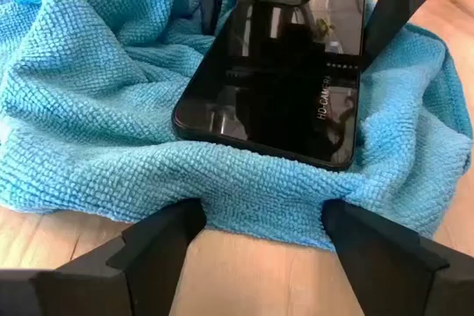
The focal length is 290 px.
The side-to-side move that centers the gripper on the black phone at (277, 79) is 9 millimetres right.
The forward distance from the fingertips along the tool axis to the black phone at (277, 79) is 35 millimetres.
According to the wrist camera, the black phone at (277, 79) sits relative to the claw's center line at 46 millimetres up.
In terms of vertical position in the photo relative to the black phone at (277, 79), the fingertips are further down.
